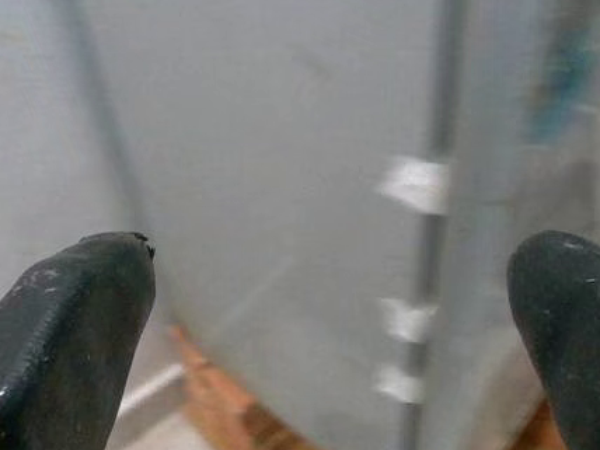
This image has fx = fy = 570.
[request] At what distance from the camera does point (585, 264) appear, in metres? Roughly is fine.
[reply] ~0.08 m
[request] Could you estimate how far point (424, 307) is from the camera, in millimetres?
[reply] ~459 mm
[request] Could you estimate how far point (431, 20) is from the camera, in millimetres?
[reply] ~324 mm
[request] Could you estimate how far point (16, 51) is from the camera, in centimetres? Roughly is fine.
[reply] ~59 cm
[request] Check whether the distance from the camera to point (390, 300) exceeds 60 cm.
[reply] no
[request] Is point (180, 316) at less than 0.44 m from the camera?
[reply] no
